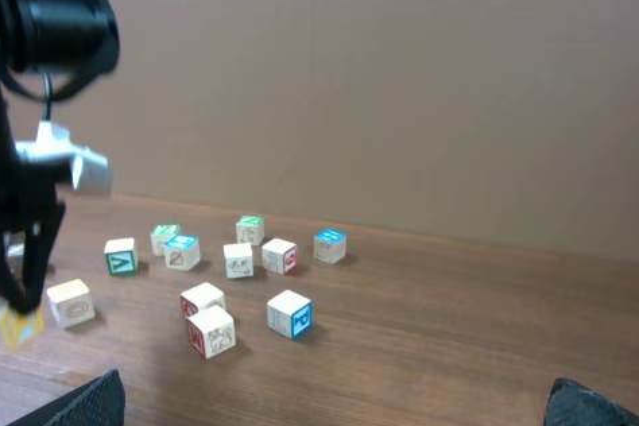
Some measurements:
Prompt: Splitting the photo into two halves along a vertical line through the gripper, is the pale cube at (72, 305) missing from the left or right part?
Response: right

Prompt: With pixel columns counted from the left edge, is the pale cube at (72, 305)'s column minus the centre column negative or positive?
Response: negative

